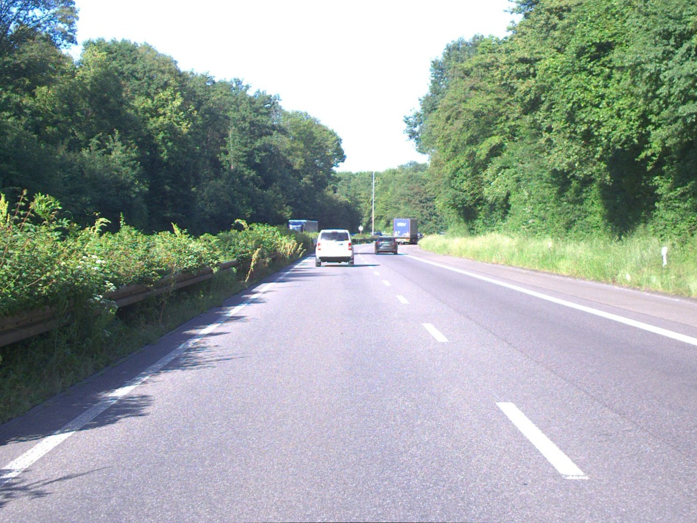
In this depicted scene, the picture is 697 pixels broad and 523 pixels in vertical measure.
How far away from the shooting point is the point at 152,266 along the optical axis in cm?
2208

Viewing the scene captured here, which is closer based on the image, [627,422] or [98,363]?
[627,422]

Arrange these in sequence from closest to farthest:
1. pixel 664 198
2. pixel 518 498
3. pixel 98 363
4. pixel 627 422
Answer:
1. pixel 518 498
2. pixel 627 422
3. pixel 98 363
4. pixel 664 198

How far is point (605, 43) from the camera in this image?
51.7m

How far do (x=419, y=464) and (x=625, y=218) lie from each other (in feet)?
187

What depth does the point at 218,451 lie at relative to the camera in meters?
10.2

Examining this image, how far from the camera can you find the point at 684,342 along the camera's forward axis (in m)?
20.4

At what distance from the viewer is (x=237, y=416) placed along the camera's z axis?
12267mm

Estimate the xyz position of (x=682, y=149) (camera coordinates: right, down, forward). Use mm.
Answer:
(11909, -3972, 53142)

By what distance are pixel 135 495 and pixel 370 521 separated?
4.92 feet

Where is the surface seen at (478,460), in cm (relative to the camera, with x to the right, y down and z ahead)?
(88, 133, 1003)

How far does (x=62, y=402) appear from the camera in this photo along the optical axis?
42.6 ft

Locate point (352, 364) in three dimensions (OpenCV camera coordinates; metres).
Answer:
(0.05, 1.17, 17.16)

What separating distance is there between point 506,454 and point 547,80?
60.5 metres

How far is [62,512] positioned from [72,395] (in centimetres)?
574

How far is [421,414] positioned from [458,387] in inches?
84.4

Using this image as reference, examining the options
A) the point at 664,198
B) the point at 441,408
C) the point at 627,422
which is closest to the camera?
the point at 627,422

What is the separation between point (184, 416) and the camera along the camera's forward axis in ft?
39.6

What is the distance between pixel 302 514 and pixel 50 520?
4.36 feet

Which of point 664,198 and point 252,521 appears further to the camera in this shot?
point 664,198

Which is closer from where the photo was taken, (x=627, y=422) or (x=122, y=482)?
(x=122, y=482)

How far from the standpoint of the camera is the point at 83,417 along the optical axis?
1207 cm

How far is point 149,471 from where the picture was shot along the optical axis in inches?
369
